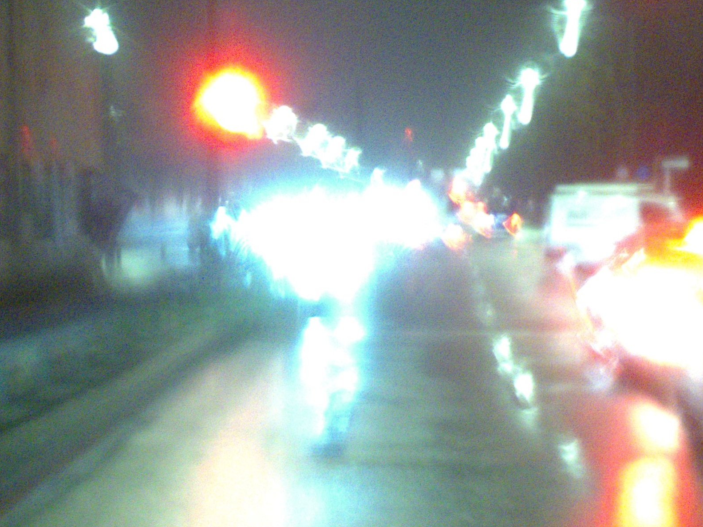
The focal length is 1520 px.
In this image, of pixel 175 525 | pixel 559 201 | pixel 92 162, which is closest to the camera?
pixel 175 525

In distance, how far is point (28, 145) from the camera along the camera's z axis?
13679 mm

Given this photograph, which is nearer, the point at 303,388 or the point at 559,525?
the point at 559,525

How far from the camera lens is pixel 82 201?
1574cm

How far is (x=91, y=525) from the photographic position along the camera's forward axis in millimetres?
7577

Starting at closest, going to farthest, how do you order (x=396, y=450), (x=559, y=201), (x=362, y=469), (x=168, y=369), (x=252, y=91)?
(x=362, y=469), (x=396, y=450), (x=168, y=369), (x=252, y=91), (x=559, y=201)

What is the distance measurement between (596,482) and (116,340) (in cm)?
903

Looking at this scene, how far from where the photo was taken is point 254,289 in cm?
2490

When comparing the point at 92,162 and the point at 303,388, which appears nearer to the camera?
the point at 303,388

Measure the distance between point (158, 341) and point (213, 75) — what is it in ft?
23.8

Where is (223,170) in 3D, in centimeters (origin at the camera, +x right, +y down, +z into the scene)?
(-199, -144, 2357)

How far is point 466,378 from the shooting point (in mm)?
14163

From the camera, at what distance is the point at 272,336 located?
18253 mm

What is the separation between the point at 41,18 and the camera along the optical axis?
46.7 ft

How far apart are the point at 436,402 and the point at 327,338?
19.8 ft

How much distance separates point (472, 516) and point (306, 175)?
1946 inches

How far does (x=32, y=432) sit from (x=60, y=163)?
18.8ft

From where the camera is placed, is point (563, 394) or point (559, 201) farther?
point (559, 201)

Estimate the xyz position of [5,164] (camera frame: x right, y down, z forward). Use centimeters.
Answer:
(-291, -83, 1281)

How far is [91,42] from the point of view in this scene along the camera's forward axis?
1645 centimetres

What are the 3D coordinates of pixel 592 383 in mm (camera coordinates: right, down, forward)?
(2148, 1065, 13534)

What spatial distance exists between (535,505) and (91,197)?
30.1ft

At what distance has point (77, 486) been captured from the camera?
28.6 feet
